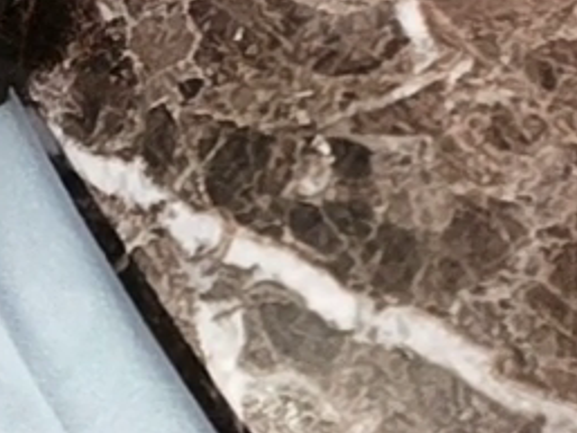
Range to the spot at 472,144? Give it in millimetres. 98 mm
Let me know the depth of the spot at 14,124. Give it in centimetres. 14.6 cm
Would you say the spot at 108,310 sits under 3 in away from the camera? no
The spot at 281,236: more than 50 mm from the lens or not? yes
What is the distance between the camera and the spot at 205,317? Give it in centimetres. 11.7 cm
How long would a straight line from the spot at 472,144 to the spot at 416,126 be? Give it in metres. 0.009 m
